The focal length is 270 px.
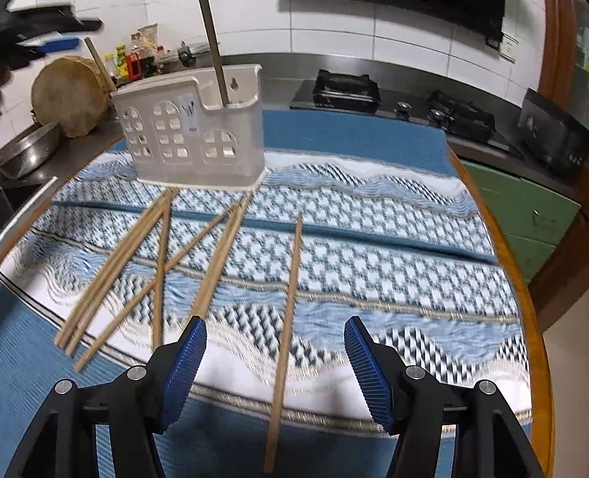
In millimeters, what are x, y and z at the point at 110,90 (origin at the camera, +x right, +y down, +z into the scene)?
(-558, -481, 595)

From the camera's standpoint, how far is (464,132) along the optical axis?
65.5 cm

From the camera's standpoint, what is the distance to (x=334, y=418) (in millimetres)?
146

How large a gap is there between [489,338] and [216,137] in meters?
0.34

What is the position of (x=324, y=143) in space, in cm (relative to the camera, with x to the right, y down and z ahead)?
(5.0, -15.6, 41.6)

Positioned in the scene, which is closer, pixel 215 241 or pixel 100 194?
pixel 215 241

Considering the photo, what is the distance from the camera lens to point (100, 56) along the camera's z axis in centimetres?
61.3

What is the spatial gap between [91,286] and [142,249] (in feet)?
0.23

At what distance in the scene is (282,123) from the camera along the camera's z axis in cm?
46.6

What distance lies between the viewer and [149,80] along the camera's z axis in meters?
0.28

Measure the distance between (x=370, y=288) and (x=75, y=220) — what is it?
1.276 feet

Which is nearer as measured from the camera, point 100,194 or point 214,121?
point 214,121

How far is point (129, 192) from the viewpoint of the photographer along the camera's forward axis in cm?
32.1

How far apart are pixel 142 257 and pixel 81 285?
8.0 centimetres

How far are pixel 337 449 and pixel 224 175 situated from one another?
0.30 meters

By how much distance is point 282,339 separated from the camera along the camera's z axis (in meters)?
0.19

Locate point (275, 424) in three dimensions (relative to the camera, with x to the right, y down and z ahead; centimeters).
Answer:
(-1.0, 12.0, 14.2)

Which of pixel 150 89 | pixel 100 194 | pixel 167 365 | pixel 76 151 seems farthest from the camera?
pixel 76 151

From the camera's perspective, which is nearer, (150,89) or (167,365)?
(167,365)

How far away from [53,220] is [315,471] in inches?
18.11

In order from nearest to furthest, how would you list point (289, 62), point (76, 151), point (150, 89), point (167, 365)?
point (167, 365), point (150, 89), point (76, 151), point (289, 62)

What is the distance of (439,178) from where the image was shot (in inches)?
13.97

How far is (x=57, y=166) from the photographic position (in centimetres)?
47.9
